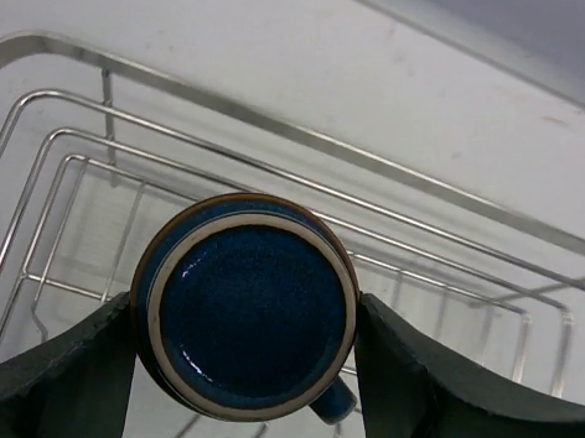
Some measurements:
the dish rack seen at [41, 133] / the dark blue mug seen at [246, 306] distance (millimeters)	203
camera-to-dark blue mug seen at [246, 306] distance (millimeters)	118
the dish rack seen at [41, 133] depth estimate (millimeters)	261
